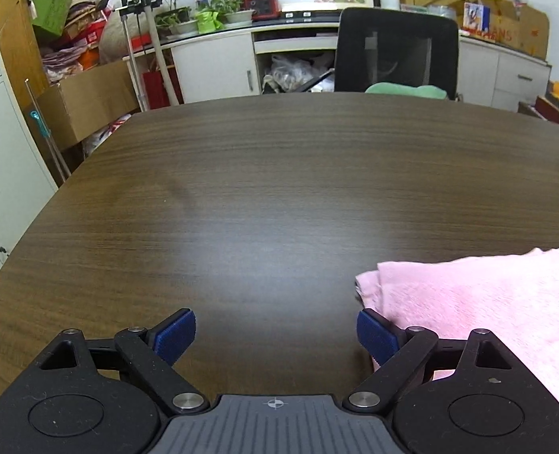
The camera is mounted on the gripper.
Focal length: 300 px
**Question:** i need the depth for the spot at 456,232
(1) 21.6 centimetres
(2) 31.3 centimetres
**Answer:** (1) 21.6 centimetres

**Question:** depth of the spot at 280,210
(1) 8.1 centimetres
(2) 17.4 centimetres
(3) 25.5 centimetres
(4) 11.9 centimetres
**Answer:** (3) 25.5 centimetres

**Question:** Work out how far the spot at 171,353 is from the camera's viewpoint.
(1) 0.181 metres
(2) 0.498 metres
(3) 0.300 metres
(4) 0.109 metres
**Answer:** (4) 0.109 metres

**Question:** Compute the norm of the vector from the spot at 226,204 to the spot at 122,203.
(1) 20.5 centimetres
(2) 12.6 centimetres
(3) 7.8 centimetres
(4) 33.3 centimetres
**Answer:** (2) 12.6 centimetres

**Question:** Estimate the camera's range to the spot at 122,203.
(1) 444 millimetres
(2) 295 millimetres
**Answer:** (2) 295 millimetres

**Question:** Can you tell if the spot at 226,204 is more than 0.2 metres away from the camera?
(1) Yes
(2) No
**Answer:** (1) Yes

